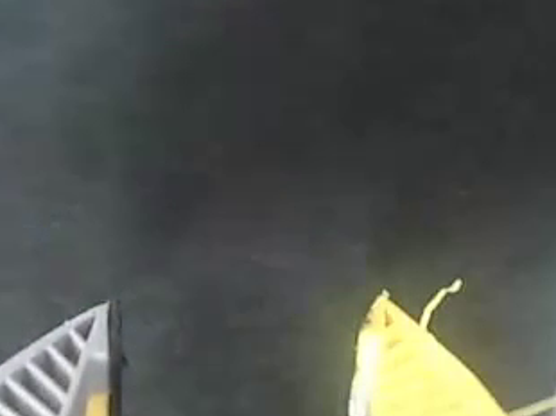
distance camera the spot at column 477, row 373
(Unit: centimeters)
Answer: 15.2 centimeters
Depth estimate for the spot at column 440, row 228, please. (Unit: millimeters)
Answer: 143 millimeters
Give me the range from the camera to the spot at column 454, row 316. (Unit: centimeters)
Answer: 14.8 centimeters
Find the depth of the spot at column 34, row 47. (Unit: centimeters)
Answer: 12.9 centimeters
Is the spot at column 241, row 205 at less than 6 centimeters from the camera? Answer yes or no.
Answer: no
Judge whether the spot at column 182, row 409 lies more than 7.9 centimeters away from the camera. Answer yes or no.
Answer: yes
